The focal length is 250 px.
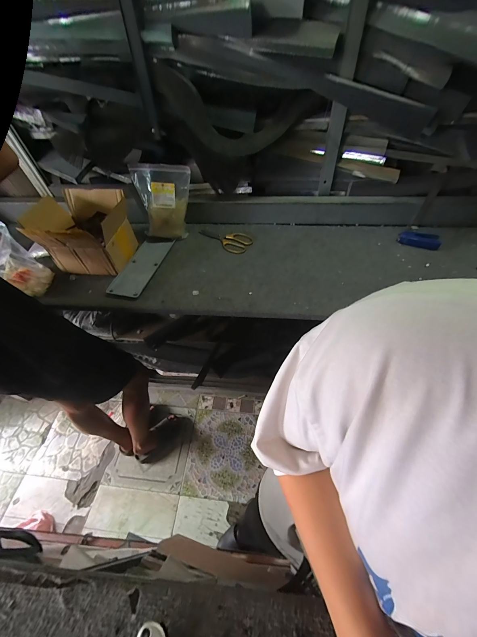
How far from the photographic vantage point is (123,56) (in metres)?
0.646

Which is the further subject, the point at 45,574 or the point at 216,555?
the point at 216,555

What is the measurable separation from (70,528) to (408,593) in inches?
59.00

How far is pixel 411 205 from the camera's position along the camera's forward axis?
31.10 inches

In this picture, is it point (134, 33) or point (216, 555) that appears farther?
point (216, 555)

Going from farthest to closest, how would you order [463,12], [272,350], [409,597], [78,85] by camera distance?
1. [272,350]
2. [78,85]
3. [463,12]
4. [409,597]

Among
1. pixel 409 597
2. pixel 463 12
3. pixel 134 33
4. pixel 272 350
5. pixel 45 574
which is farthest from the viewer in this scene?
pixel 272 350

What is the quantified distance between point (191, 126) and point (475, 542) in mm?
918

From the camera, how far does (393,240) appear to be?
0.801 metres

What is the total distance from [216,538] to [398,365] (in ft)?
4.261

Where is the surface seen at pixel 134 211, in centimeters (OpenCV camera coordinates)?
(-37.4, -38.4, 90.0)

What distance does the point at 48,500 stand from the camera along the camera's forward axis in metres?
1.163

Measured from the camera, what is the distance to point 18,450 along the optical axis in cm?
131.1

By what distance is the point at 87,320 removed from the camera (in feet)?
3.165

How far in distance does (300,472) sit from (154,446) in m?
1.165

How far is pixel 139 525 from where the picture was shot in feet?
3.615

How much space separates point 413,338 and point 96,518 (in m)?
1.512

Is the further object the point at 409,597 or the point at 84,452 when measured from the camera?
the point at 84,452

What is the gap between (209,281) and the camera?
0.726 metres

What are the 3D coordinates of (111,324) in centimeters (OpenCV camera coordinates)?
(-51.5, 2.4, 102.2)

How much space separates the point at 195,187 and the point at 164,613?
3.441 feet

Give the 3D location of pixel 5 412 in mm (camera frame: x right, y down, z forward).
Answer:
(-1320, 533, 1419)

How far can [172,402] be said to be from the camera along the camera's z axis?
141.8 centimetres
